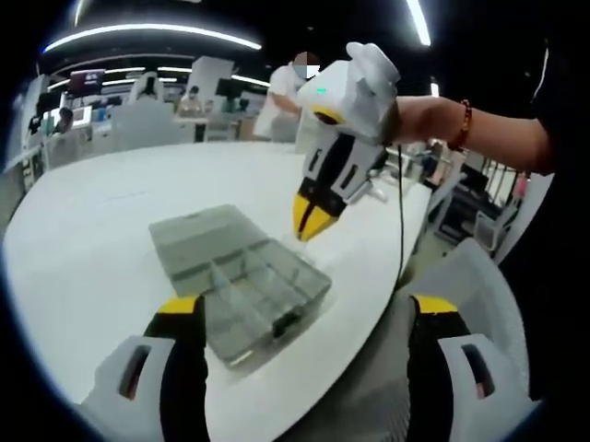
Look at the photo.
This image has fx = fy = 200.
The spot at pixel (276, 279) and the spot at pixel (183, 210): which one is nearer to the camera? Answer in a sentence.
Answer:
Between the spot at pixel (276, 279) and the spot at pixel (183, 210), the lens is nearest to the spot at pixel (276, 279).
Guess how far the spot at pixel (223, 157) is from the lens. I need it in centimeters. Answer in a sentence.
Answer:
The spot at pixel (223, 157) has a depth from the camera of 79.3 centimeters.
How far back from the lens is the spot at pixel (299, 292) in centimeters? Answer in a sentence.
Answer:
From the lens, the spot at pixel (299, 292) is about 21.0 centimeters away.
how far away is the spot at pixel (456, 226) from the camera in this shot
I need it in centimeters. Answer in a sentence.
Answer:
The scene depth at the spot at pixel (456, 226) is 225.6 centimeters.
Say the depth of the spot at pixel (225, 371). I need it in centimeters. Answer in a sentence.
Answer:
Measured from the camera, the spot at pixel (225, 371) is 14.0 centimeters away.
Quick check: how far is the spot at pixel (183, 210) from the spot at pixel (225, 371) in centimeters? Answer in a sentence.
Answer:
Measured point to point, the spot at pixel (183, 210) and the spot at pixel (225, 371) are 34.2 centimeters apart.
Checking: how far is the spot at pixel (231, 90) from my camera right now in centimeters? Answer in a sentence.
Answer:
The spot at pixel (231, 90) is at a depth of 317.4 centimeters.
